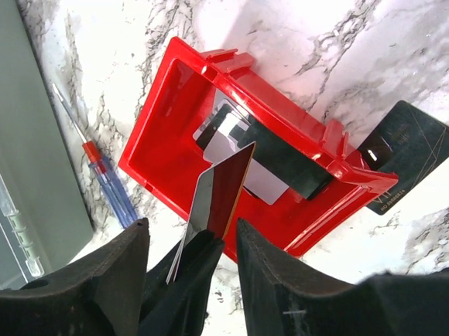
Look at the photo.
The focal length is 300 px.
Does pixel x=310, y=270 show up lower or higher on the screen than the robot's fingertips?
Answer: lower
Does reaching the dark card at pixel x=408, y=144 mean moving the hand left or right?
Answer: right
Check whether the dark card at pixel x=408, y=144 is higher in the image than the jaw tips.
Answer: yes
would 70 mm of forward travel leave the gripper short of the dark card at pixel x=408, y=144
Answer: yes
